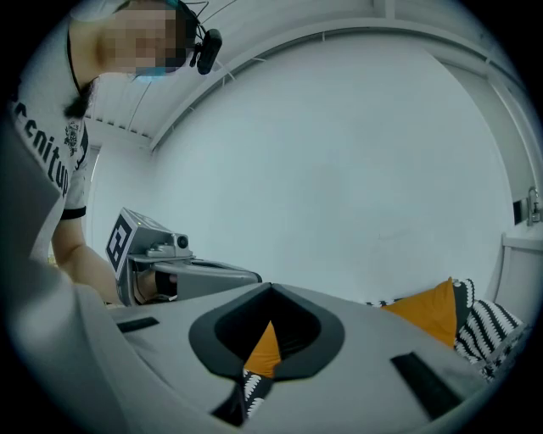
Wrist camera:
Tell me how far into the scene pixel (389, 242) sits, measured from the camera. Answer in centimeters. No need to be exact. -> ~55 cm
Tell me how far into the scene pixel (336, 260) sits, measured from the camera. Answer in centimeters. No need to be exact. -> ~65 cm
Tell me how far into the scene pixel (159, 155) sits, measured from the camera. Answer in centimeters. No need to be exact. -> ~226 cm
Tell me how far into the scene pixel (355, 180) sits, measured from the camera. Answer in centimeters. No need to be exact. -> ~66 cm
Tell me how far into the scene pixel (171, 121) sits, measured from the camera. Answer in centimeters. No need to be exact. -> ~182 cm
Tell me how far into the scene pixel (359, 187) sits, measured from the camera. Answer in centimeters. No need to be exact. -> ~66 cm
